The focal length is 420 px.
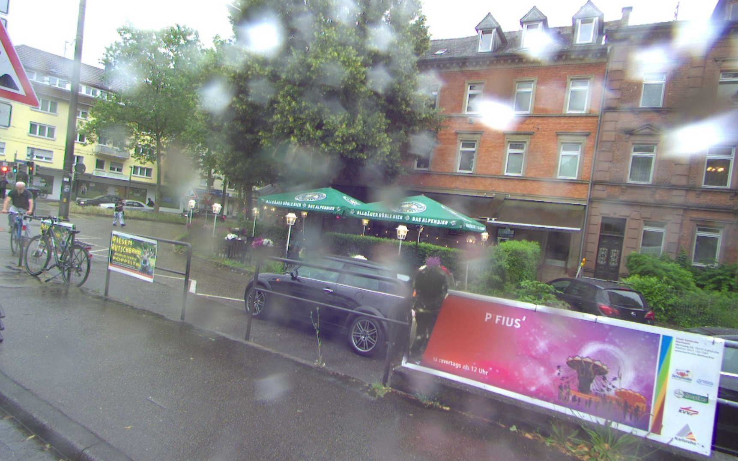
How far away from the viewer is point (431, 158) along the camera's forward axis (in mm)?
26632

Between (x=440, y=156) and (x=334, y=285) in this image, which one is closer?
(x=334, y=285)

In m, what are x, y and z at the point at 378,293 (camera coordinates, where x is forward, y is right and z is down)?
(6.66, 0.15, 0.97)

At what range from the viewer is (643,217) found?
21.3 metres

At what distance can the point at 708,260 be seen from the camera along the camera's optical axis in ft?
68.4

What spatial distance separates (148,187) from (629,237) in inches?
2157

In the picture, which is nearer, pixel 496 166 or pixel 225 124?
pixel 225 124

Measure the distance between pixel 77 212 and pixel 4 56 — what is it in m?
33.4

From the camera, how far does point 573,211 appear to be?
21.9 metres

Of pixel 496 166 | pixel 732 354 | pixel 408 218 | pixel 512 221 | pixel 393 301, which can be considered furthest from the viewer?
pixel 496 166

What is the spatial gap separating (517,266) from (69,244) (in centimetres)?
1507

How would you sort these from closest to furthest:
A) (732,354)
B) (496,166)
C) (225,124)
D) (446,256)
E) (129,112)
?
(732,354), (446,256), (225,124), (496,166), (129,112)

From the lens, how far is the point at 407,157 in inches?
935

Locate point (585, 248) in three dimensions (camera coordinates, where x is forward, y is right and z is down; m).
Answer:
(22.46, 11.36, 0.91)

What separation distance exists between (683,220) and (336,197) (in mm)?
16908

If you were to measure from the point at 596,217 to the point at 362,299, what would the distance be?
64.7 ft

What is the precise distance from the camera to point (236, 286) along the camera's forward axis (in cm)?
1167

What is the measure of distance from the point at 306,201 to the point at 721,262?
1922 cm

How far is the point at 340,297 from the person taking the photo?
22.7 ft

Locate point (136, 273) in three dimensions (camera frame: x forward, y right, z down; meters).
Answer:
(6.37, -3.55, 0.63)

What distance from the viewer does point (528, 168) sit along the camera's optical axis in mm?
23988

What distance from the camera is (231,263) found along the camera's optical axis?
1558 cm

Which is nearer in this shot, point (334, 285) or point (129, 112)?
point (334, 285)
